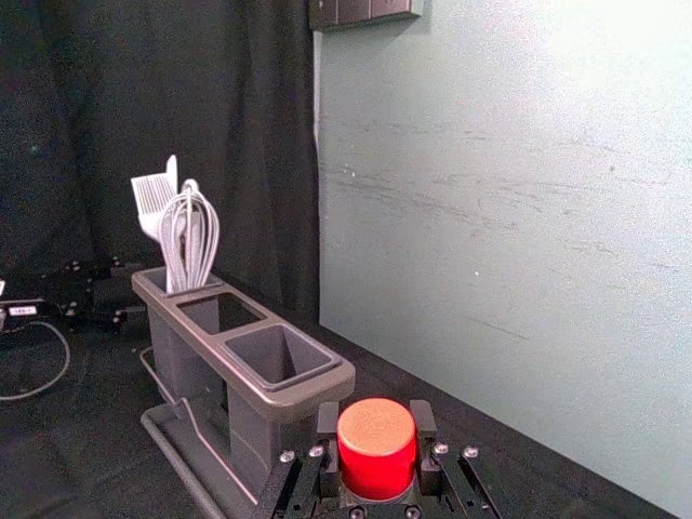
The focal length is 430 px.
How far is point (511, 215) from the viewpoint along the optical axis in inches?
28.32

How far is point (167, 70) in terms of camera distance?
824 millimetres

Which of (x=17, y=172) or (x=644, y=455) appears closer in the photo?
(x=644, y=455)

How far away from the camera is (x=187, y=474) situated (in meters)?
0.35

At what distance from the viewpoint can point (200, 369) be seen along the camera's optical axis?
1.209 ft

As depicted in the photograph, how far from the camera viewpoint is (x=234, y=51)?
0.88m

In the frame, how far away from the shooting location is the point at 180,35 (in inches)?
32.14

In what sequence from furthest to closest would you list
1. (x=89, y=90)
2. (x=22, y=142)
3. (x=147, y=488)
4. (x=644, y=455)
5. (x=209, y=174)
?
(x=209, y=174) → (x=89, y=90) → (x=22, y=142) → (x=644, y=455) → (x=147, y=488)

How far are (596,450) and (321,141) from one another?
2.689ft

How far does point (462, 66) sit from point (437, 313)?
1.523 ft

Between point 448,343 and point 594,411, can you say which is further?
point 448,343

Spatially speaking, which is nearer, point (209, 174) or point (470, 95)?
point (470, 95)

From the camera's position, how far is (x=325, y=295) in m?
1.12

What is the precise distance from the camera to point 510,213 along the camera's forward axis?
72.0 centimetres

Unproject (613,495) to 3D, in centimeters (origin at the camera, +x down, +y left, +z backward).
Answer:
(20.5, -23.4, -36.8)

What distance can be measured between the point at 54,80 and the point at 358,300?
2.405ft

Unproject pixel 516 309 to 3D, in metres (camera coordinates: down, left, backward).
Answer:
(0.087, -0.302, -0.750)

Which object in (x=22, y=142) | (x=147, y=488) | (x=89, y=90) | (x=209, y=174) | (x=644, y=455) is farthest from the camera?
(x=209, y=174)

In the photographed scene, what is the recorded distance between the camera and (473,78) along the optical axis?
28.10 inches

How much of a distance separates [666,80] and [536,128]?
6.56 inches

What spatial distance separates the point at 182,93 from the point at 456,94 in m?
0.54

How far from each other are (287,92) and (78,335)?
0.64 metres

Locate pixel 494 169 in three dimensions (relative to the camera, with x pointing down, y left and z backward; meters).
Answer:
(-0.156, -0.254, -0.723)
